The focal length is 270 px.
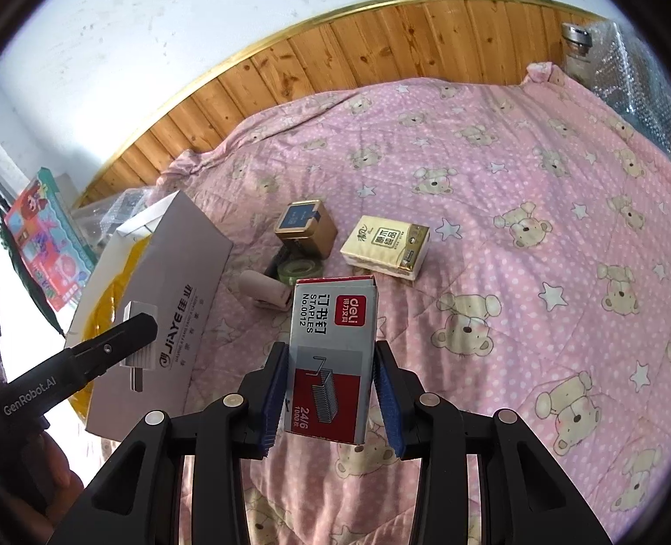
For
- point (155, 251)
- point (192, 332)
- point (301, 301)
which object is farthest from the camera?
point (192, 332)

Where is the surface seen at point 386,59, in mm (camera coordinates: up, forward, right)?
(430, 411, 105)

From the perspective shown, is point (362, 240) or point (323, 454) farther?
point (362, 240)

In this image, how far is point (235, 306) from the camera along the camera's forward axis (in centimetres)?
30.6

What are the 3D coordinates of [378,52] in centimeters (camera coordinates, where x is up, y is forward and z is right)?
(44.0, 39.9, 9.0)

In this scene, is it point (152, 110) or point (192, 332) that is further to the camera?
point (152, 110)

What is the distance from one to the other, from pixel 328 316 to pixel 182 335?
0.248m

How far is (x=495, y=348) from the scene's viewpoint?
0.181m

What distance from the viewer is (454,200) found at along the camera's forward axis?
276 mm

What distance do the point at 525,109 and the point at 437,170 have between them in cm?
25.2

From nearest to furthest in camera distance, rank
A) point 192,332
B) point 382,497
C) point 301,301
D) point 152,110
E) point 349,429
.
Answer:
point 349,429, point 301,301, point 382,497, point 192,332, point 152,110

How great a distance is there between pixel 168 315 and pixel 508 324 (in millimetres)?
341

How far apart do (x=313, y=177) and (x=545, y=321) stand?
364 mm

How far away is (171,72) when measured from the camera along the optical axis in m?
0.416

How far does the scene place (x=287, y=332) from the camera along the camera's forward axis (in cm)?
26.4

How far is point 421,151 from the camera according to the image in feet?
1.134

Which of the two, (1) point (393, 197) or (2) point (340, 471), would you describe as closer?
(2) point (340, 471)

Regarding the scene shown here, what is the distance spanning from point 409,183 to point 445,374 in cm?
23.2

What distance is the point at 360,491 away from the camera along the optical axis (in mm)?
150

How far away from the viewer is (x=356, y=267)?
0.275 metres

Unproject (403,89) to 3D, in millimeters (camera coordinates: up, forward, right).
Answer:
(348, 413, 132)

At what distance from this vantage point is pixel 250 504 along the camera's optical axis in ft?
0.543

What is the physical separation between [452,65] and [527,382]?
0.572 m
